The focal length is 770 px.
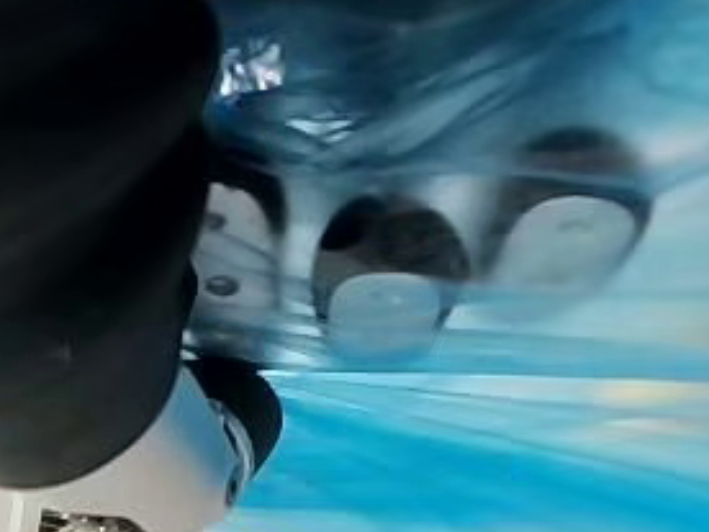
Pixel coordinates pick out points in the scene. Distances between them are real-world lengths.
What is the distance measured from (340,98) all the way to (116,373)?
38 millimetres

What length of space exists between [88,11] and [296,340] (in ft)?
0.230

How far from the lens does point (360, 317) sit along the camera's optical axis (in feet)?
0.370

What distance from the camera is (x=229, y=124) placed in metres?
0.091

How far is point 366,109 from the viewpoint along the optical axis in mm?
88

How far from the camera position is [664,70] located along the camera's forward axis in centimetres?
9.4

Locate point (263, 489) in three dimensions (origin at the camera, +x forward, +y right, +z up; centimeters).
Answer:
(13.0, -1.6, -3.8)

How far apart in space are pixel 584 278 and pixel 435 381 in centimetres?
2.8

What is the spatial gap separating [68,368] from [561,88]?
0.204 ft

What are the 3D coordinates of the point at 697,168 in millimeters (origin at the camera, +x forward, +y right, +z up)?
(103, 44, 13)

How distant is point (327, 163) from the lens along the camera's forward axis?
9.3 cm

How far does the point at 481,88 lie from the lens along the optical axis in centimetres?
8.8

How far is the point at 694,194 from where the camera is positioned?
10.5 centimetres

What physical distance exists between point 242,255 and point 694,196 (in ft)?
0.201

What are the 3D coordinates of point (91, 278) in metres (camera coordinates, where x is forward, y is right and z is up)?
(0.067, -0.023, -0.001)

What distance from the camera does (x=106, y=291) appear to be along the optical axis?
68 millimetres

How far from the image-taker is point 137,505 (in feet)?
0.346

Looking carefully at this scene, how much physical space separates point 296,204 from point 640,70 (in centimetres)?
4.4
